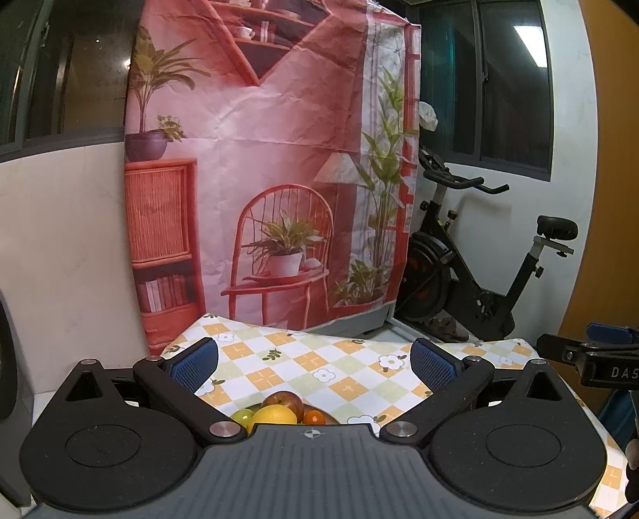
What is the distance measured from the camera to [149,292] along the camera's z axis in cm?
79.2

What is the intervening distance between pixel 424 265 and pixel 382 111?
31.60 inches

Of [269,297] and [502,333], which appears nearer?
[269,297]

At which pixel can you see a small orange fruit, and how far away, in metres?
(314, 417), 0.403 metres

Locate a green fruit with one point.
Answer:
(243, 416)

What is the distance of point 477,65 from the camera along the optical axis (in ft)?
4.64

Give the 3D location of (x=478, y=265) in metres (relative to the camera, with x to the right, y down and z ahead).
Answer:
(0.911, 0.030, 1.550)

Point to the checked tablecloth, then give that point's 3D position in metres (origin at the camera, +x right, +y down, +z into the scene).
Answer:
(319, 360), at (0.000, 0.209, 0.601)

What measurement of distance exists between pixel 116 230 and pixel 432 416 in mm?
1173

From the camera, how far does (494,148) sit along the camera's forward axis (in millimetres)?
1474

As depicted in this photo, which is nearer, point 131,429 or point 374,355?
point 131,429

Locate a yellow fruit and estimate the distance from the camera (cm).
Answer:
[275, 414], 33.6 cm

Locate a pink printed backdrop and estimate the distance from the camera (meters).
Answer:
[271, 168], 0.942 meters

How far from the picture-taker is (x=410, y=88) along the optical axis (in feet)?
4.03

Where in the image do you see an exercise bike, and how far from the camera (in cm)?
(491, 316), 124.4 cm

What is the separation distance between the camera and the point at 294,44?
0.83 metres

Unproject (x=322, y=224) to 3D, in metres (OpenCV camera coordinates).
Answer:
(0.013, -0.135, 1.143)

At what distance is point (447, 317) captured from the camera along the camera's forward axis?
5.155 feet

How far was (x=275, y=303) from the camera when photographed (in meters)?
1.10

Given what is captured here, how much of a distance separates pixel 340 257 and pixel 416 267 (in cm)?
53.2

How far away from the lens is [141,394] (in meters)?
0.08

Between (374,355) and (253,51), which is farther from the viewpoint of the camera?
(253,51)

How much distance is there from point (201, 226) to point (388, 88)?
0.98m
